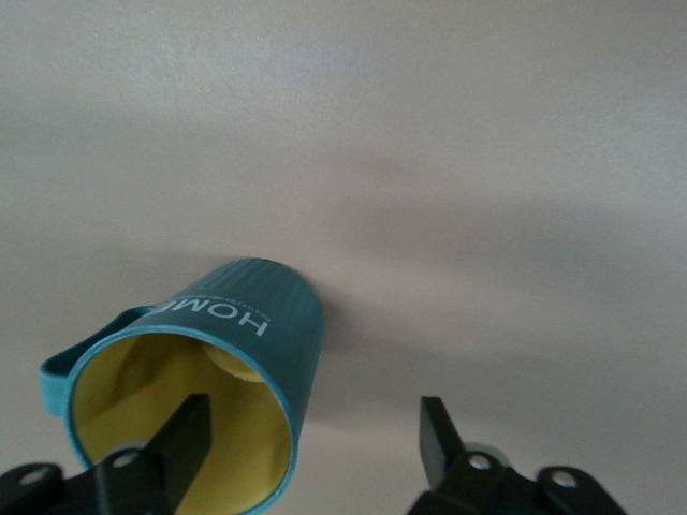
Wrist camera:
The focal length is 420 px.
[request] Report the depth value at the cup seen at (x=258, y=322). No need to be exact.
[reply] Approx. 15cm.
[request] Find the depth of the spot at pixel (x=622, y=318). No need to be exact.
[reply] Approx. 22cm.
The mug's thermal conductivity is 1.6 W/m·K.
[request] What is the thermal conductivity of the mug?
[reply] 1.6 W/m·K
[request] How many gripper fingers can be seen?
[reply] Two gripper fingers can be seen.
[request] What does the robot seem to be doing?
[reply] Picking up a mug
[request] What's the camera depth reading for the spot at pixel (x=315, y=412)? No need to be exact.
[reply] Approx. 25cm.
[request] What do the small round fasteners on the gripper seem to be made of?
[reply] They seem to be made of metal.
